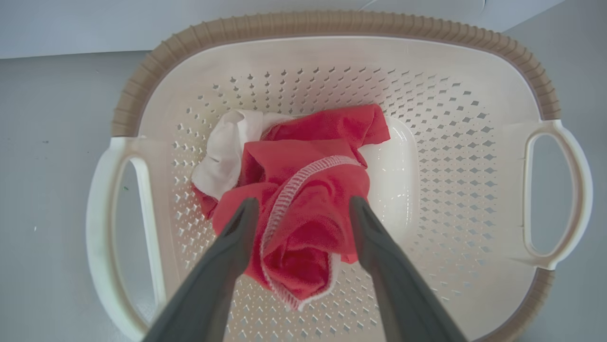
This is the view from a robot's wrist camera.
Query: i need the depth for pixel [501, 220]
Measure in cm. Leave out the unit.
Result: 18.3
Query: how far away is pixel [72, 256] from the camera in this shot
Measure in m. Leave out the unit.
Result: 0.252
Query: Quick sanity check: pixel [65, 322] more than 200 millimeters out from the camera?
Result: yes
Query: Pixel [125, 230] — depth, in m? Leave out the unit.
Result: 0.259
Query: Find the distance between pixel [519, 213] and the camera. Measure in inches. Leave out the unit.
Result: 6.7
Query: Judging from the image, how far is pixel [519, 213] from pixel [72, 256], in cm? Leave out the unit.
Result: 44.3
